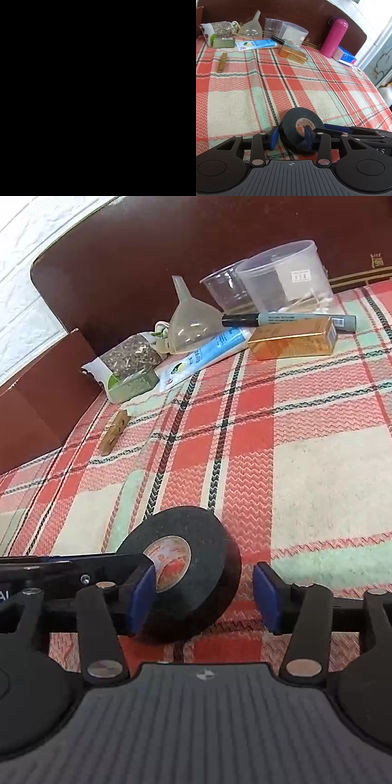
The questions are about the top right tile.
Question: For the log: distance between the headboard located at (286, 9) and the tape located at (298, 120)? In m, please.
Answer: 0.388

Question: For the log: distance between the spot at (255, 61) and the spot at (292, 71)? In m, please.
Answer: 0.101

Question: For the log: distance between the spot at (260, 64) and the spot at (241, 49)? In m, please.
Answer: 0.080

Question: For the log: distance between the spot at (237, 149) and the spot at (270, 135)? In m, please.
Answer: 0.042

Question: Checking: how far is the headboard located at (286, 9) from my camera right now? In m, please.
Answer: 0.314

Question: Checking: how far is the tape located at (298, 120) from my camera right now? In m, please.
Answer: 0.169

